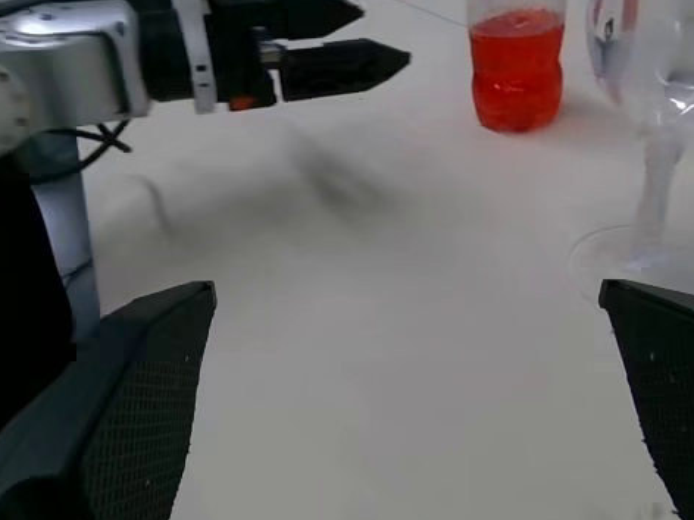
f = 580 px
- Has the point at (643,241) got more than 4.6 inches of space between it and the camera?
- yes
- Estimate the distance between the camera and the point at (677,428). Report lengths in inches.
- 3.2 inches
- Tell me if the point at (474,143) is beyond 30 inches from the camera.
- no
- Need the farther of the point at (572,122) and the point at (649,103) from the camera.
- the point at (572,122)
- If I drew a straight line from the point at (643,241) to the point at (677,428), how long would it be? Report lengths in inches.
- 8.8 inches
- Which of these is closer to the viewer: the point at (334,58) or the point at (297,175)?
- the point at (334,58)
